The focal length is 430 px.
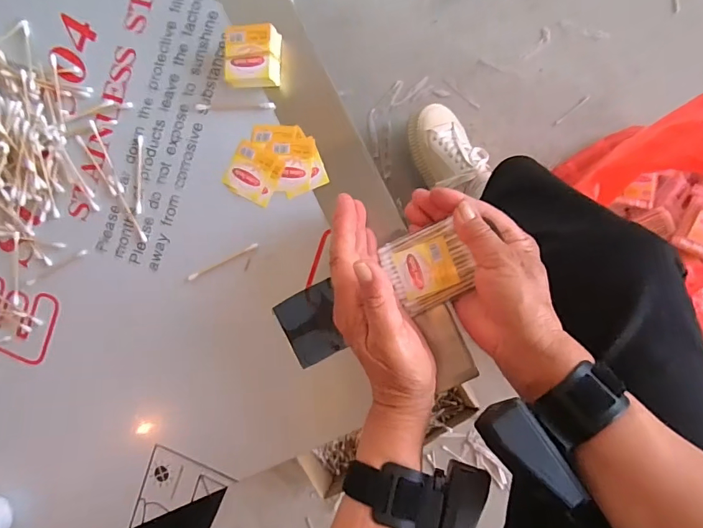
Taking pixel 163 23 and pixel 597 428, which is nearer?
pixel 597 428

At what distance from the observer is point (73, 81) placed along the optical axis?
41.0cm

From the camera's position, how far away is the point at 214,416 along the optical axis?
38.5 cm

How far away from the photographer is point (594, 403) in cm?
26.5

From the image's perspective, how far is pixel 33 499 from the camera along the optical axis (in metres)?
0.412

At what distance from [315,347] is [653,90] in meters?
0.727

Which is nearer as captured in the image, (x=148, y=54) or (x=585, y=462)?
(x=585, y=462)

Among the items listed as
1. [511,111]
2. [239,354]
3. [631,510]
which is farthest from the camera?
[511,111]

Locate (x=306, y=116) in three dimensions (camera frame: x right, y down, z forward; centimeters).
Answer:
(-3.9, -12.8, 37.5)

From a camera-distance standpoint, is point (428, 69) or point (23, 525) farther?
point (428, 69)

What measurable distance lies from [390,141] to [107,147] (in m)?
0.530

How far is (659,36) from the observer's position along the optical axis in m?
0.732

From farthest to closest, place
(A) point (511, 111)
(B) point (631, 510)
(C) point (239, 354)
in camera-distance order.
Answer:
(A) point (511, 111), (C) point (239, 354), (B) point (631, 510)

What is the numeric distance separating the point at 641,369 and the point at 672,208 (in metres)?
0.425

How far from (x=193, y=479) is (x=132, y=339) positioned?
13.8 centimetres

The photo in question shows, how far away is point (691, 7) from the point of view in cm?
72.4

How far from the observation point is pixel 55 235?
409 mm

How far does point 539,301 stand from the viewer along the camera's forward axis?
0.293 m

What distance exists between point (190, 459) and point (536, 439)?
0.292m

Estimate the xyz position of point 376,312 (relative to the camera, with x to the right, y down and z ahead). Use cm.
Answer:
(1.6, 3.1, 27.4)

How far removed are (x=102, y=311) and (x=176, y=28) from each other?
0.269 m

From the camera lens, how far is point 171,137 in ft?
1.289

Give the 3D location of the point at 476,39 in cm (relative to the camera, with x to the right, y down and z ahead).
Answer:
(22.8, -41.1, 78.9)
